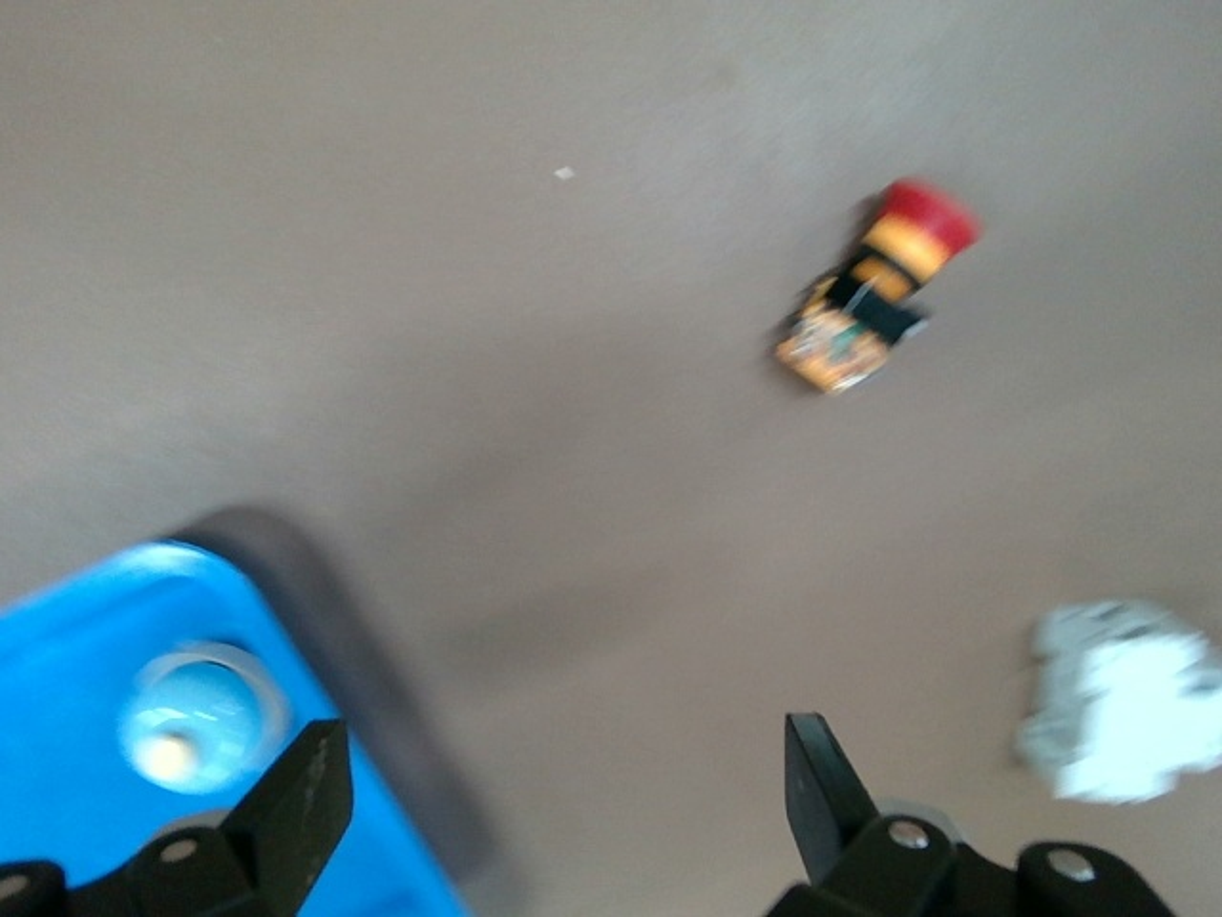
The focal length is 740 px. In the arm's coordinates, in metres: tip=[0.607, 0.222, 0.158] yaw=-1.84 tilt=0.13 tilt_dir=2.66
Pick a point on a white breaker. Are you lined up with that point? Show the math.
White breaker: at (1123, 723)
Where the gripper would land: (596, 509)
Error right in the image ≈ 0.222 m
Error up in the image ≈ -0.087 m
Image right, in the arm's axes = (cos(yaw), sin(yaw)) = (cos(-1.84), sin(-1.84)) = (-0.266, -0.964)
Image up, in the arm's axes = (-sin(yaw), cos(yaw)) = (0.964, -0.266)
Move = error right · image right + error up · image up = 0.222 · (-0.266, -0.964) + (-0.087) · (0.964, -0.266) = (-0.143, -0.191) m
Goal = tip + move = (0.607, 0.222) + (-0.143, -0.191) = (0.464, 0.031) m
Distance to move = √((-0.143)² + (-0.191)²) = 0.239 m
Lined up (within 0.02 m)? 0.239 ≥ 0.02, so no
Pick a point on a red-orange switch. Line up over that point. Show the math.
Red-orange switch: at (875, 287)
Where the gripper would land: (596, 509)
Error right in the image ≈ 0.106 m
Error up in the image ≈ 0.094 m
Image right, in the arm's axes = (cos(yaw), sin(yaw)) = (cos(-1.84), sin(-1.84)) = (-0.266, -0.964)
Image up, in the arm's axes = (-sin(yaw), cos(yaw)) = (0.964, -0.266)
Move = error right · image right + error up · image up = 0.106 · (-0.266, -0.964) + 0.094 · (0.964, -0.266) = (0.062, -0.127) m
Goal = tip + move = (0.607, 0.222) + (0.062, -0.127) = (0.669, 0.095) m
Distance to move = √(0.062² + (-0.127)²) = 0.141 m
Already lined up (within 0.02 m)? 0.141 ≥ 0.02, so no
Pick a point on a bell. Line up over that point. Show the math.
Bell: at (193, 717)
Where the gripper would land: (596, 509)
Error right in the image ≈ -0.169 m
Error up in the image ≈ -0.078 m
Image right, in the arm's axes = (cos(yaw), sin(yaw)) = (cos(-1.84), sin(-1.84)) = (-0.266, -0.964)
Image up, in the arm's axes = (-sin(yaw), cos(yaw)) = (0.964, -0.266)
Move = error right · image right + error up · image up = -0.169 · (-0.266, -0.964) + (-0.078) · (0.964, -0.266) = (-0.030, 0.184) m
Goal = tip + move = (0.607, 0.222) + (-0.030, 0.184) = (0.577, 0.406) m
Distance to move = √((-0.030)² + 0.184²) = 0.186 m
Already lined up (within 0.02 m)? 0.186 ≥ 0.02, so no
